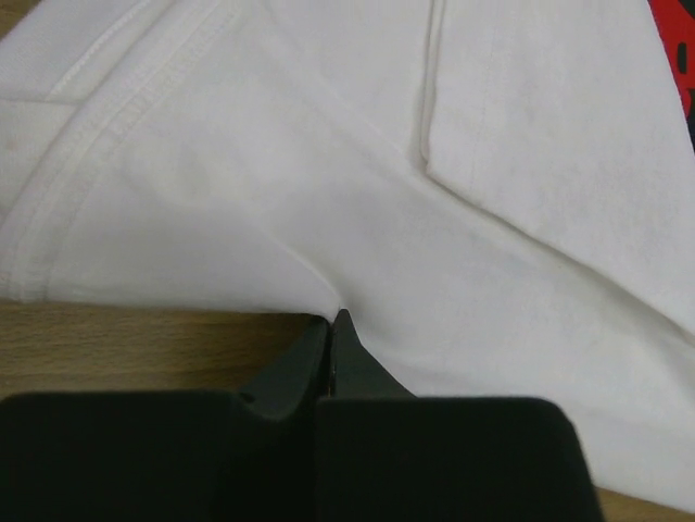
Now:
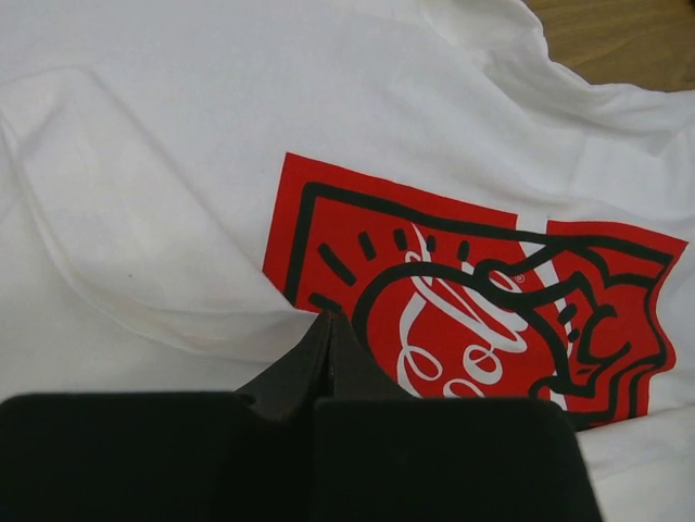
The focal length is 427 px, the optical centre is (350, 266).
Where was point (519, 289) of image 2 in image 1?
out of view
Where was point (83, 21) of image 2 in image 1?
out of view
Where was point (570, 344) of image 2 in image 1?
out of view
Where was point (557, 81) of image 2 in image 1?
out of view
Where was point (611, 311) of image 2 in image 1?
out of view
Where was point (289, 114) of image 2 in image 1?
out of view
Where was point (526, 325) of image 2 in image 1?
out of view
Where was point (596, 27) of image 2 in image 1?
out of view
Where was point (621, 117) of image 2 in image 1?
out of view
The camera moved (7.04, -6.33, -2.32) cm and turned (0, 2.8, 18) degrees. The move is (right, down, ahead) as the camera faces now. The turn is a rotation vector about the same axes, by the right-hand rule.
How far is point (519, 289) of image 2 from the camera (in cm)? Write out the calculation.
Same point in image 1: out of view, so can't triangulate
Estimated depth ≈ 22.7 cm
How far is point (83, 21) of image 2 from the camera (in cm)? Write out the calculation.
Same point in image 1: out of view, so can't triangulate
Estimated depth ≈ 17.2 cm
